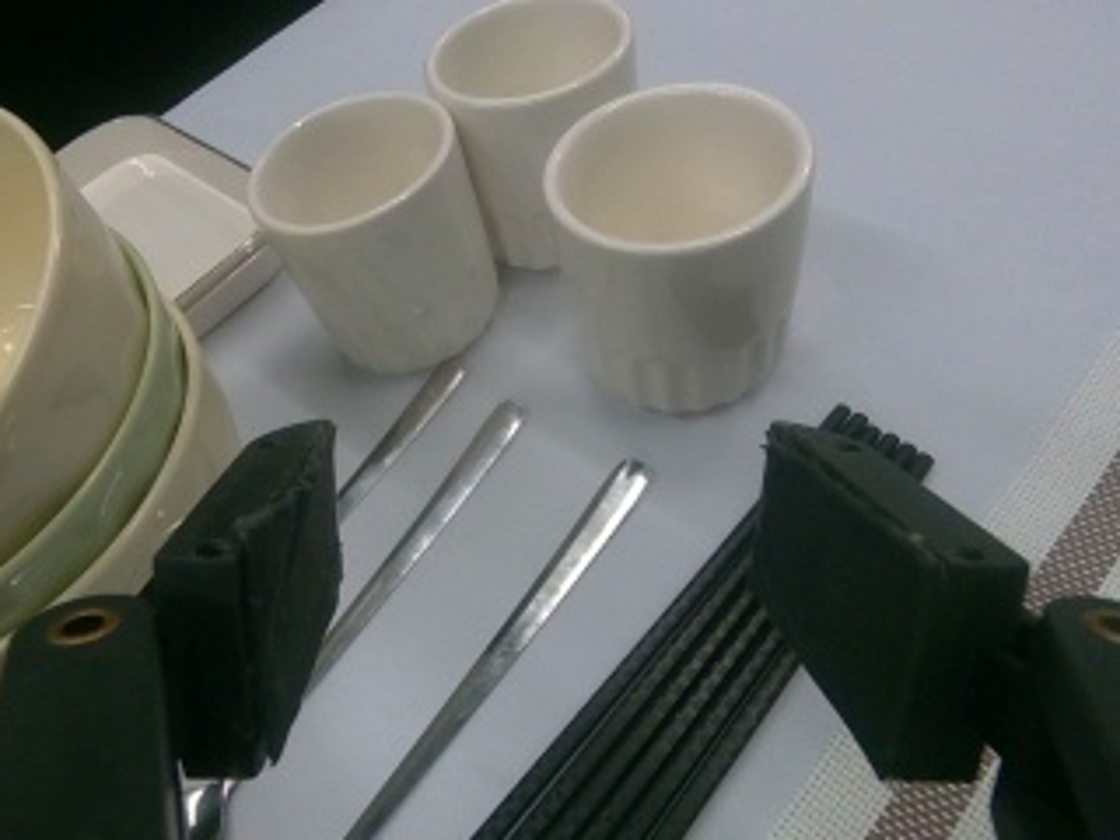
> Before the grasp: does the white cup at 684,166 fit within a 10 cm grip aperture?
Yes
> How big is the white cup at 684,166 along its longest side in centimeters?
8.7
